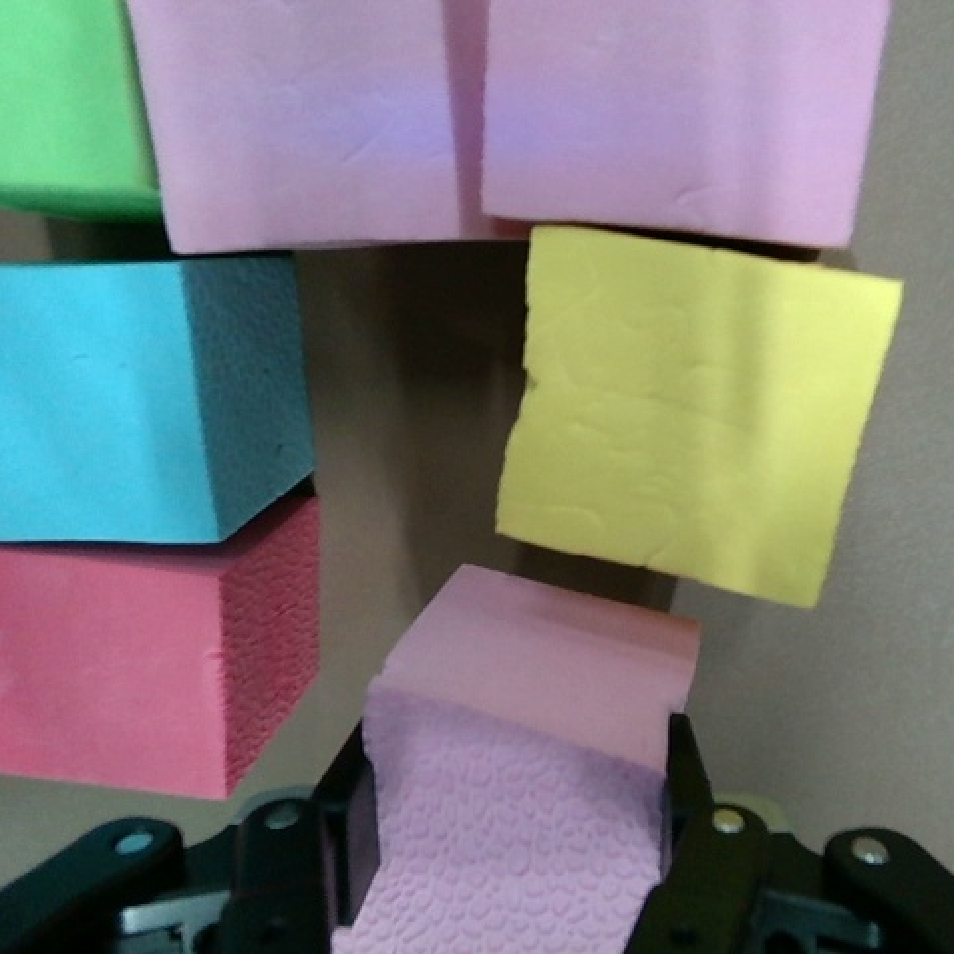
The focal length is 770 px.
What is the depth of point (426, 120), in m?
0.130
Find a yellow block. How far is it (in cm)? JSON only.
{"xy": [702, 378], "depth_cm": 13.2}
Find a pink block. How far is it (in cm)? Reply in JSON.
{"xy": [146, 666], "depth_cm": 17.3}
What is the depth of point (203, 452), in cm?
15.8
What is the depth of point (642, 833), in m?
0.127
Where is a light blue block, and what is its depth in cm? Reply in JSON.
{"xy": [120, 402], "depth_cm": 15.5}
